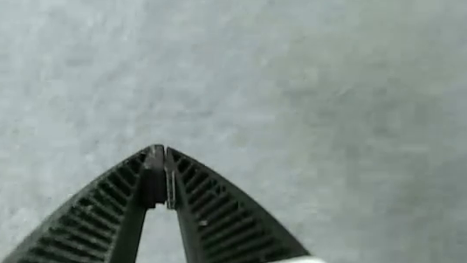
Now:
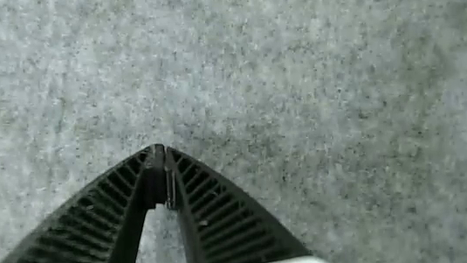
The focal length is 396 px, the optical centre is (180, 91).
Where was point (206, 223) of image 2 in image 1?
on the gripper
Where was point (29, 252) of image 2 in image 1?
on the gripper
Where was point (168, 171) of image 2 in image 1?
on the gripper
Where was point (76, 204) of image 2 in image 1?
on the gripper
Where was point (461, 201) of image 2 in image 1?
out of view
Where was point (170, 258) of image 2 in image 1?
out of view
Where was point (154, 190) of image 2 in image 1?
on the gripper
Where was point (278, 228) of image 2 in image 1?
on the gripper
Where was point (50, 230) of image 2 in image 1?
on the gripper
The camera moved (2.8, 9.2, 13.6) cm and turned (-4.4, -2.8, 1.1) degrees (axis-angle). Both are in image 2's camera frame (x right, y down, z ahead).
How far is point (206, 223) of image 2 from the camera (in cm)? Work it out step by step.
Match in image 1: it moves with the camera, so can't triangulate
Depth by eye ≈ 8.6 cm
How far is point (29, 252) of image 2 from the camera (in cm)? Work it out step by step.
Match in image 1: it moves with the camera, so can't triangulate
Depth by eye ≈ 7.8 cm
